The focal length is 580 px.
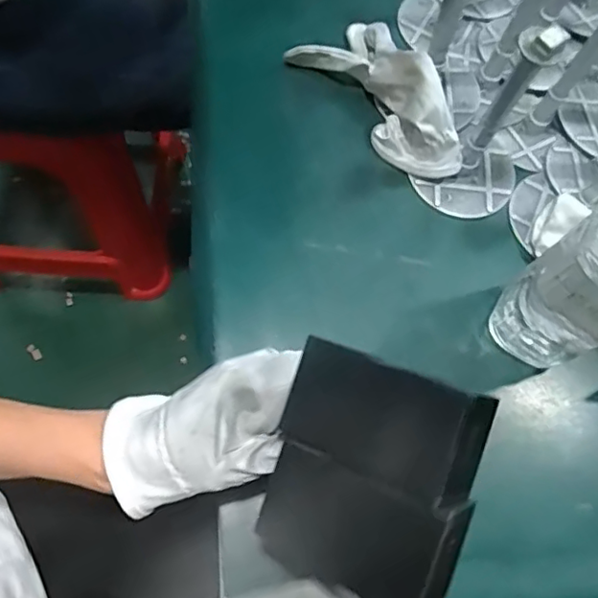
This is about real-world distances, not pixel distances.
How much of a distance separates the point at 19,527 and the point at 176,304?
30.90 inches

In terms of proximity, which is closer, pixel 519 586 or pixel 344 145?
pixel 519 586

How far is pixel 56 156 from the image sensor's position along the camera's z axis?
818 mm

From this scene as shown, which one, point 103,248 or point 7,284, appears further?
point 7,284

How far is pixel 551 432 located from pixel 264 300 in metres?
0.238

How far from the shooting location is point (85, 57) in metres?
0.633

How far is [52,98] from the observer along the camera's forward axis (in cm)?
66.0

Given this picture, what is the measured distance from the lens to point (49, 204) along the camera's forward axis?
52.08 inches

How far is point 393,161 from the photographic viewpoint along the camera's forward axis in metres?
0.496

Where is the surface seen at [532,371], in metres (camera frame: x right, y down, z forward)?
(0.180, 0.056, 0.447)

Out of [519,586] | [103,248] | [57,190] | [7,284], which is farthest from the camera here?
[57,190]

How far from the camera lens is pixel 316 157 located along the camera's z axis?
1.608 ft

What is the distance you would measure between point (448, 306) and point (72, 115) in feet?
1.672

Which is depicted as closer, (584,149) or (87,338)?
(584,149)

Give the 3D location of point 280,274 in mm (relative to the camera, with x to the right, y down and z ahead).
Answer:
(-15, -19, 455)

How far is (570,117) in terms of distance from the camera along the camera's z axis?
0.532 meters

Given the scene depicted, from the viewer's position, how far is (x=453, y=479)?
10.72 inches

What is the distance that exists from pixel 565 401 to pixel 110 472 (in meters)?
0.331

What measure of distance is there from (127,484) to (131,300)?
91.8 centimetres

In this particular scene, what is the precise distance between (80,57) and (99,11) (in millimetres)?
57

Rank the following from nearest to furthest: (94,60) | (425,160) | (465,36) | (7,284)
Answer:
(425,160), (465,36), (94,60), (7,284)

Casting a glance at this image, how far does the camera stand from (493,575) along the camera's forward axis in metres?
0.398

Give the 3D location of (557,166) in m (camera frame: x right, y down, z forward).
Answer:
(0.229, -0.118, 0.513)
